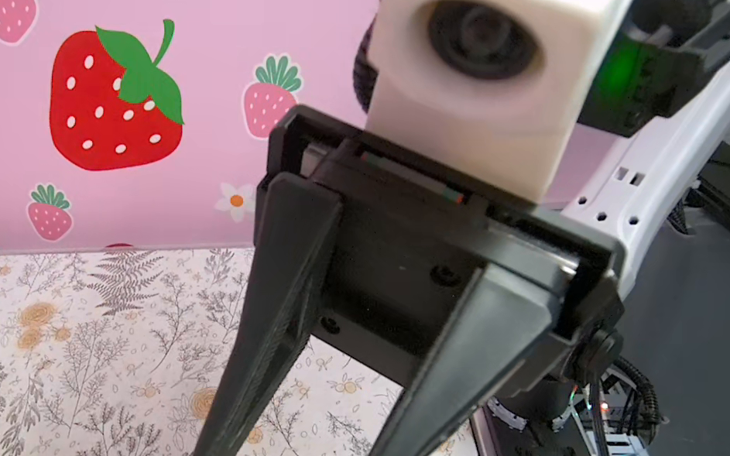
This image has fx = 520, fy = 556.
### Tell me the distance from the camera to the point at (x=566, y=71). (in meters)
0.094 meters

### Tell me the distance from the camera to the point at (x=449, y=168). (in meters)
0.159 meters

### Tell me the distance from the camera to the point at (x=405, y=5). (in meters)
0.095 meters

